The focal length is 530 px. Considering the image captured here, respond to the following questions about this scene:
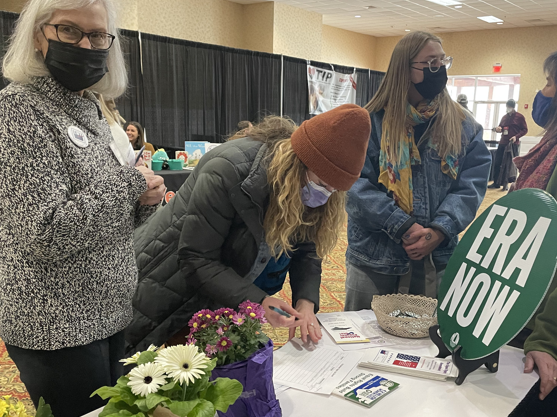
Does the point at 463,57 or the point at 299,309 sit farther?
the point at 463,57

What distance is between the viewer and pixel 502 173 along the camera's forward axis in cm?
1038

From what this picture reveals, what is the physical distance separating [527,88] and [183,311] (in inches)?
575

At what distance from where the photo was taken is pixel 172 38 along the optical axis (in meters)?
8.40

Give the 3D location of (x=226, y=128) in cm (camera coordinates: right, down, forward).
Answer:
(-94, -147, 981)

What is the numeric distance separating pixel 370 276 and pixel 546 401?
69 centimetres

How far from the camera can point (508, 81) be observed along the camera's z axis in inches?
591

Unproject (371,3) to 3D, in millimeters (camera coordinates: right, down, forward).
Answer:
(1967, -4313, 11182)

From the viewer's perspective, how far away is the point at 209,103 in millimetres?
9286

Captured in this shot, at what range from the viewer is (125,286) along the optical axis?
50.3 inches

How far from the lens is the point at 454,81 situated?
1591 cm

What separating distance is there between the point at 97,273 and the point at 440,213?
1.12m

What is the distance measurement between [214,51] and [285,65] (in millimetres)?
1769

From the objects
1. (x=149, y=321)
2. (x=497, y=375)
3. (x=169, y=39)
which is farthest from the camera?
(x=169, y=39)

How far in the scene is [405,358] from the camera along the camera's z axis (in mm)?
1296

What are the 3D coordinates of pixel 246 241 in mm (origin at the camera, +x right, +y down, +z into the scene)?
(-82, 87, 1368)

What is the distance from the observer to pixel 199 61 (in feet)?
29.5

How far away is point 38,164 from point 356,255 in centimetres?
109

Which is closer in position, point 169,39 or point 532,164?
point 532,164

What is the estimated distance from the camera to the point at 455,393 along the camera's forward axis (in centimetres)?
114

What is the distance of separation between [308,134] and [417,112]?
2.34 ft

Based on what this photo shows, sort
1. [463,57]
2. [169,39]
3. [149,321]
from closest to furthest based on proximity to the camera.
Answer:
1. [149,321]
2. [169,39]
3. [463,57]
